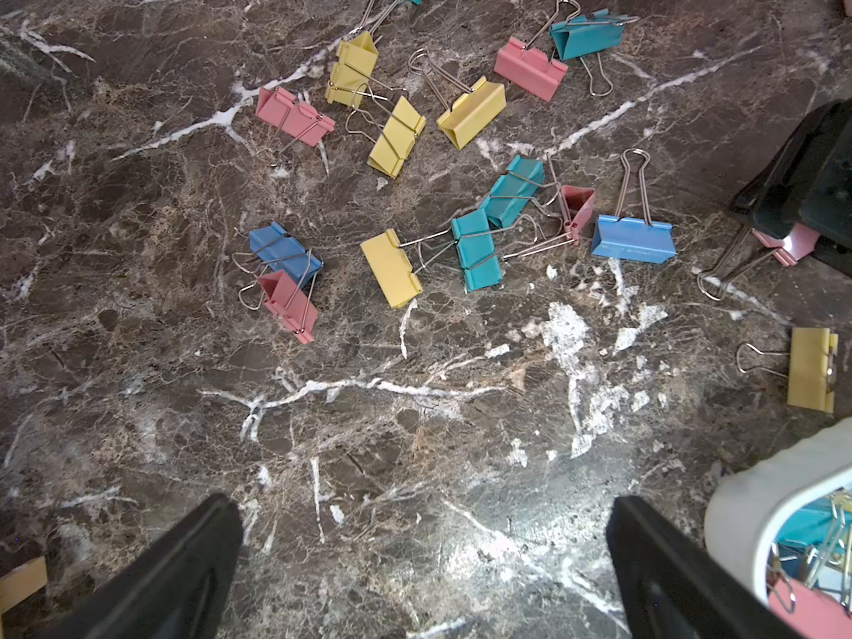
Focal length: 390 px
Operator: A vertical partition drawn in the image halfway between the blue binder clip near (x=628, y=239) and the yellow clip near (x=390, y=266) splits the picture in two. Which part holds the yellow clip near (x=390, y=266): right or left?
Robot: left
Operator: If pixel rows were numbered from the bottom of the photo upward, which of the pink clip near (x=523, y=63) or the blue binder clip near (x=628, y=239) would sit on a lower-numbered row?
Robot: the blue binder clip
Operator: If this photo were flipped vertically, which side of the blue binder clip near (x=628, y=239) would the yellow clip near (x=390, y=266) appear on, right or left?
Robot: left
